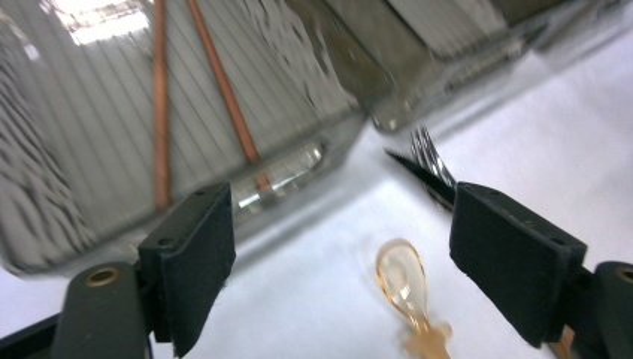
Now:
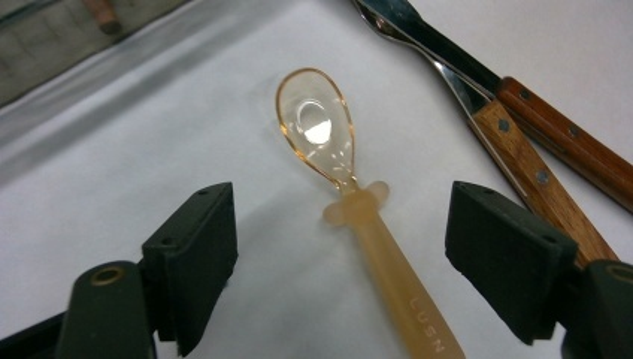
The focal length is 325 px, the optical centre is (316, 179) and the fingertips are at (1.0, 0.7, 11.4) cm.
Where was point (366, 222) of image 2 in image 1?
[436, 353]
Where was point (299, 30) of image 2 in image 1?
[387, 204]
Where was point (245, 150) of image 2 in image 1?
[348, 289]
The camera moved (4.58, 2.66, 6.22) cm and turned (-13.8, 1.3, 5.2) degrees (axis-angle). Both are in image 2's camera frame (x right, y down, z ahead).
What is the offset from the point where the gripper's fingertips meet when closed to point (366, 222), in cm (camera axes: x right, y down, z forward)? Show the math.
In image 1: (436, 353)
Lens distortion: small
With the camera's turn undone = (436, 353) rotated by (13.8, -1.3, -5.2) degrees = (428, 252)
Shift in x = 428 − 366 = 62 px
Pixels from centre = 428 − 316 = 112 px
Depth = (focal length × move right − pixels from centre × move ahead) ÷ shift = (325 × 4.58 − 112 × 6.22) ÷ 62 = (1488.5 − 696.64) ÷ 62 = 791.86 ÷ 62 = 12.8 cm
Right of the camera = (x − centre x) × depth ÷ focal length = (366 − 316) × 12.8 ÷ 325 = 2.0 cm
Down from the camera = (y − centre y) × depth ÷ focal length = (222 − 179) × 12.8 ÷ 325 = 1.7 cm
From the fingertips = (right, down, depth) − fingertips = (2.0, 1.7, 12.8) − (1.0, 0.7, 11.4) = (1.0, 1.0, 1.4) cm
Would the fingertips close on that exact spot? maybe
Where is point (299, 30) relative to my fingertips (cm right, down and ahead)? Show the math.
In image 1: (387, 204)
Lens distortion: small
With the camera's turn undone = (387, 204) rotated by (13.8, -1.3, -5.2) degrees = (379, 119)
Shift in y = 119 − 30 = 89 px
Pixels from centre = 119 − 179 = -60 px
Depth = (focal length × move down − pixels from centre × move ahead) ÷ shift = (325 × 2.66 − (-60) × 6.22) ÷ 89 = (864.5 − (-373.2)) ÷ 89 = 1237.7 ÷ 89 = 13.9 cm
Right of the camera = (x − centre x) × depth ÷ focal length = (299 − 316) × 13.9 ÷ 325 = -0.7 cm
Down from the camera = (y − centre y) × depth ÷ focal length = (30 − 179) × 13.9 ÷ 325 = -6.4 cm
From the fingertips = (right, down, depth) − fingertips = (-0.7, -6.4, 13.9) − (1.0, 0.7, 11.4) = (-1.7, -7.1, 2.5) cm
Would the fingertips close on that exact spot? no
